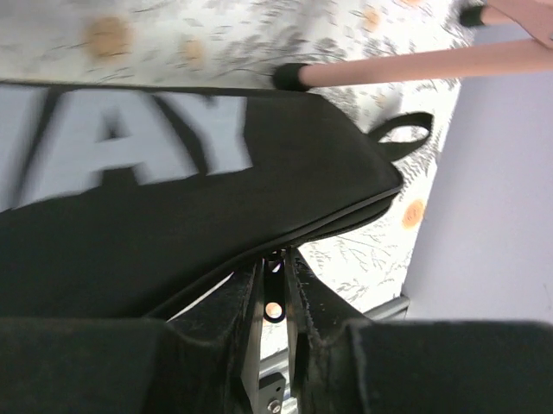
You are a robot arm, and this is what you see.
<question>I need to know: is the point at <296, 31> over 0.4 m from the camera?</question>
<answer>no</answer>
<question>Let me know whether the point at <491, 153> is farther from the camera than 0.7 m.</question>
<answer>no</answer>
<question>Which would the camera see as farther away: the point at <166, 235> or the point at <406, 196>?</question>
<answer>point at <406, 196></answer>
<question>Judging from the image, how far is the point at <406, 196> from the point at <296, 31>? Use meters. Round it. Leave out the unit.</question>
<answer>0.23</answer>
